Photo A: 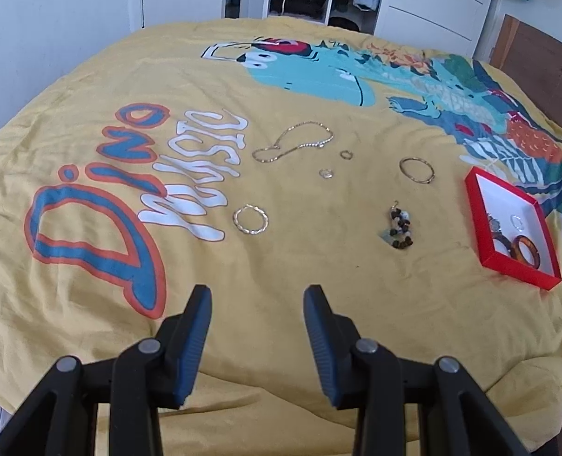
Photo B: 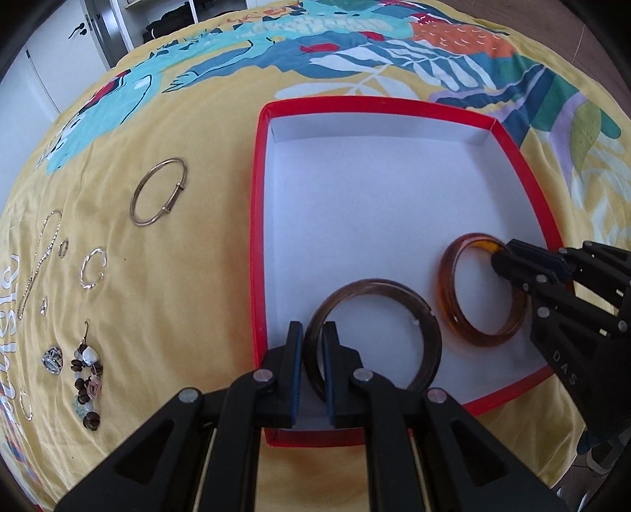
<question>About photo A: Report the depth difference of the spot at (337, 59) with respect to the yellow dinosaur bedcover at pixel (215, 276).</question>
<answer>19.3 inches</answer>
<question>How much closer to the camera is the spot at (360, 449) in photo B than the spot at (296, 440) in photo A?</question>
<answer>3.2 inches</answer>
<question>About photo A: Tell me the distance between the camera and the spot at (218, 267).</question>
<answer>11.0 inches</answer>
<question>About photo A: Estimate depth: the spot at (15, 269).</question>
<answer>8.8 inches</answer>
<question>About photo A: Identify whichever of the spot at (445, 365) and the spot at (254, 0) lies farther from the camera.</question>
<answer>The spot at (254, 0)</answer>
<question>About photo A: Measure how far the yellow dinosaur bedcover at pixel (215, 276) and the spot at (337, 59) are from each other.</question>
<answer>31.0 inches</answer>
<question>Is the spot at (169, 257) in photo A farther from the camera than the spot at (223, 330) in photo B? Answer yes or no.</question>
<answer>Yes</answer>
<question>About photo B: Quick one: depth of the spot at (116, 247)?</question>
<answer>6.0 inches</answer>
